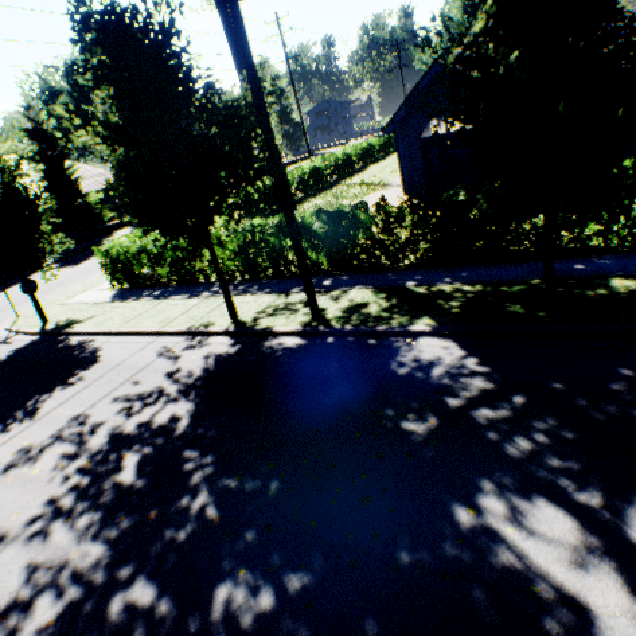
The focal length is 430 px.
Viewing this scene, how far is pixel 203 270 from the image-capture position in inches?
548

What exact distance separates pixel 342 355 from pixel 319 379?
0.80m

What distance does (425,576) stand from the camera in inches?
160

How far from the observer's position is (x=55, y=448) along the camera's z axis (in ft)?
25.0

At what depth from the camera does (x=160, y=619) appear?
437cm

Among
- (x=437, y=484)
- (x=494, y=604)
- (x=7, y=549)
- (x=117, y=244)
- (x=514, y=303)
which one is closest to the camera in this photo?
(x=494, y=604)

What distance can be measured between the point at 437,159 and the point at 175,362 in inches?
556

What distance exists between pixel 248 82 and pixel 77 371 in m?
7.66

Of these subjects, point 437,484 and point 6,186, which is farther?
point 6,186

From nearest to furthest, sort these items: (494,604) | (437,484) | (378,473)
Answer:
(494,604) → (437,484) → (378,473)

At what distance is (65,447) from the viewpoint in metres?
7.60

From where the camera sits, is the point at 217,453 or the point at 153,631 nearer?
the point at 153,631

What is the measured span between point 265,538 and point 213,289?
971 cm

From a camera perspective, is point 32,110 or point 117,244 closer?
point 117,244

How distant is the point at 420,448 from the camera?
217 inches

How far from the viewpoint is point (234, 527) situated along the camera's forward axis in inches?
202

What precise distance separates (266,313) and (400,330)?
3718 millimetres

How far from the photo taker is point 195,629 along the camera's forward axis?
4.19 m

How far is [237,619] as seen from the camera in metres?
4.17

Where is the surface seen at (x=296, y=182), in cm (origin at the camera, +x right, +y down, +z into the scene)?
(-140, -909, 2811)

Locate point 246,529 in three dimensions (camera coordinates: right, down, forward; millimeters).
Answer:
(-798, 2371, 5069)

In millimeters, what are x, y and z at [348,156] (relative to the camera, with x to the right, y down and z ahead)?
(2588, -13396, 34655)

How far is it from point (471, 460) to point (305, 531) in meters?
2.06
